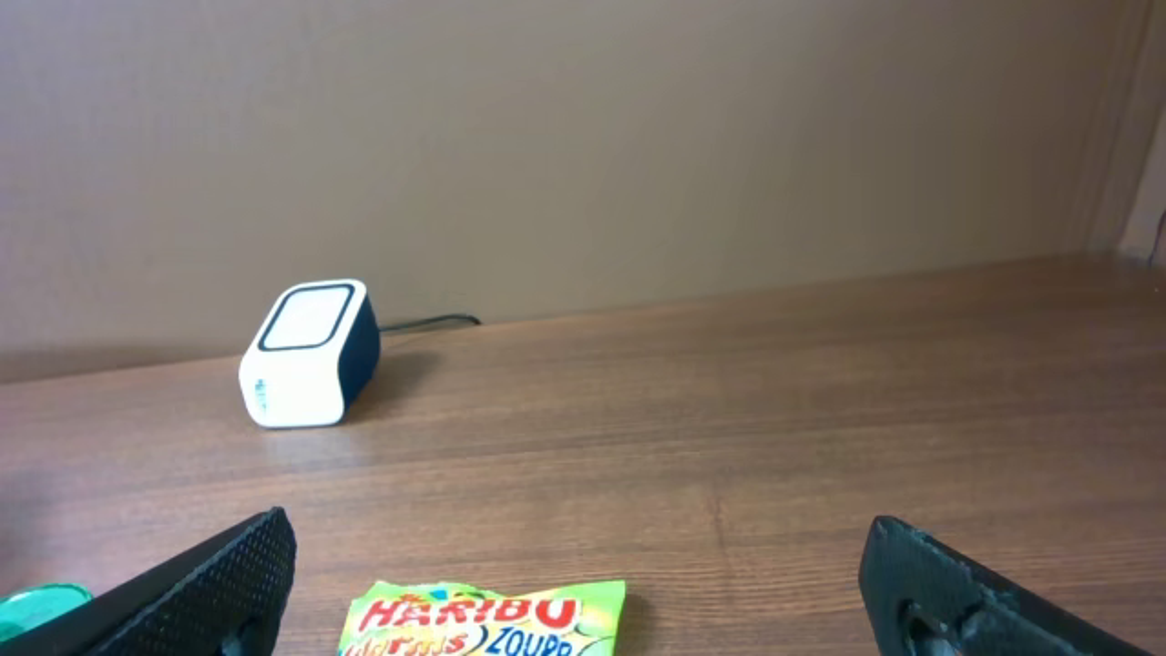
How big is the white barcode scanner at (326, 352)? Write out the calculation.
True span ~ 11.3 cm
Edge pixels: (243, 359), (379, 348)
Apparent span = sqrt((379 - 243)**2 + (359 - 348)**2) = 136 px
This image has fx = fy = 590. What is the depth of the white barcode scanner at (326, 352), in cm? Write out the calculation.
Distance = focal length * true span / apparent span = 590 * 11.3 / 136 = 49.0 cm
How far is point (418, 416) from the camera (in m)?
0.491
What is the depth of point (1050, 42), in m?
0.524
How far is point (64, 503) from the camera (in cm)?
44.1
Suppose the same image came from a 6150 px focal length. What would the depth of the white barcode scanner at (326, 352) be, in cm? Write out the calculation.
Distance = focal length * true span / apparent span = 6150 * 11.3 / 136 = 511.0 cm
